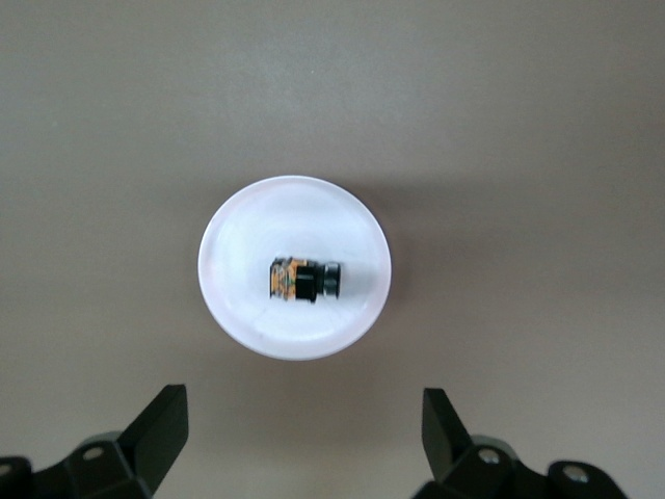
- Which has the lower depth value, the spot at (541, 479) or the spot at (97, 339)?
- the spot at (541, 479)
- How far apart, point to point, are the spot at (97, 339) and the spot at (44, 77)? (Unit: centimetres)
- 25.7 cm
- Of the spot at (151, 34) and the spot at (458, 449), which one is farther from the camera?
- the spot at (151, 34)
